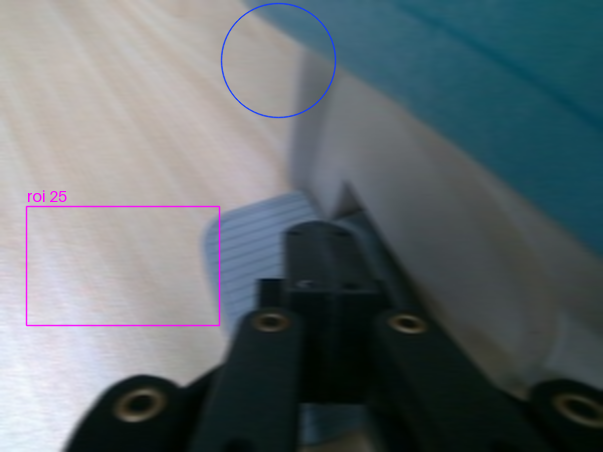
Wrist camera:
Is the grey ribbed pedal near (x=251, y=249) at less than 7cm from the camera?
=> no
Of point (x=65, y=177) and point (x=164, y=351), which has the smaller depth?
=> point (x=164, y=351)
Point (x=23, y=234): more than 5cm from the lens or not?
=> yes
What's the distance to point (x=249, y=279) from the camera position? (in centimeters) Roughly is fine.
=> 11cm
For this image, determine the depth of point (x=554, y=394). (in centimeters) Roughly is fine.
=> 6cm
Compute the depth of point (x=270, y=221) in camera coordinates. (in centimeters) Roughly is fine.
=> 12cm
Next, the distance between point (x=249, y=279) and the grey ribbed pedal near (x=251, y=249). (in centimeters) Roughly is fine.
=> 1cm
